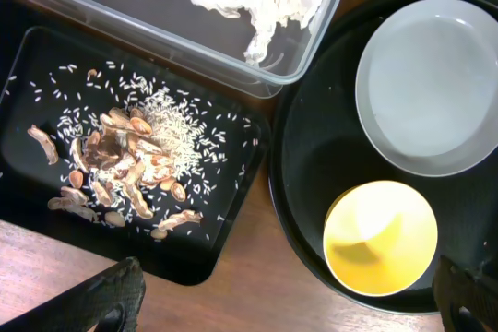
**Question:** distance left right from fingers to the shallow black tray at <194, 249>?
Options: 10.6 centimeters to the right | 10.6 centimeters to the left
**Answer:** 10.6 centimeters to the left

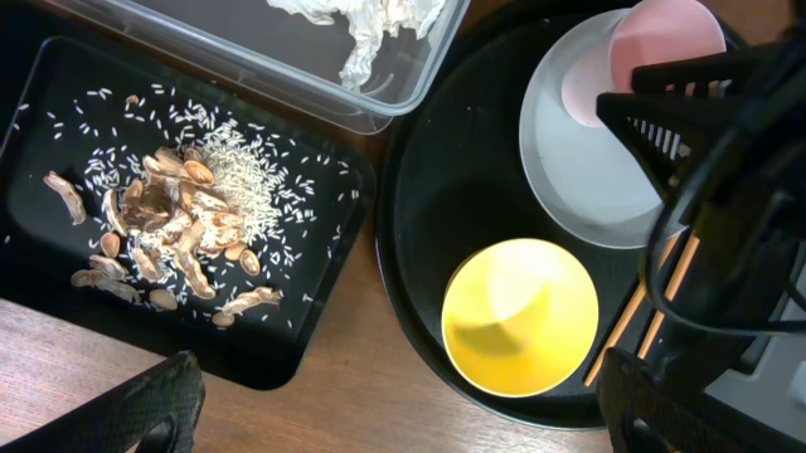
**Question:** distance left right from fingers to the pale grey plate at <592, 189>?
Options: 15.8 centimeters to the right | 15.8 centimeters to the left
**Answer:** 15.8 centimeters to the right

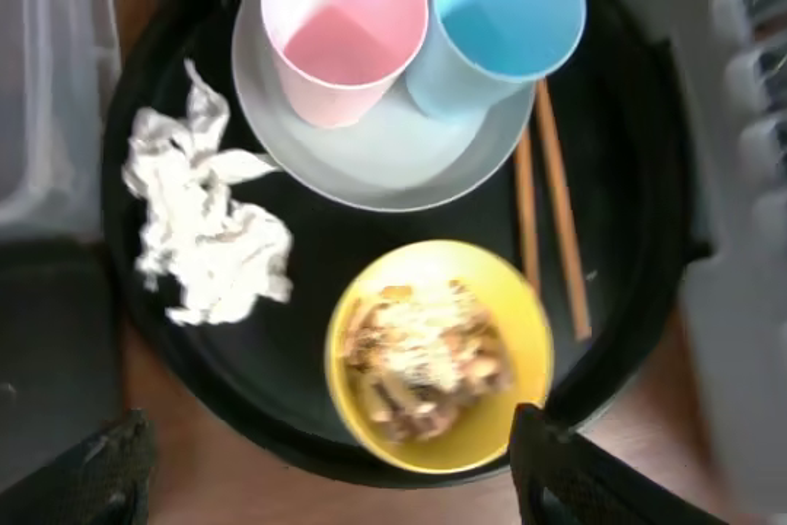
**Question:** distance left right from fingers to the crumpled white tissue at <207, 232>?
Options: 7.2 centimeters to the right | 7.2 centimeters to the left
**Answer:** 7.2 centimeters to the left

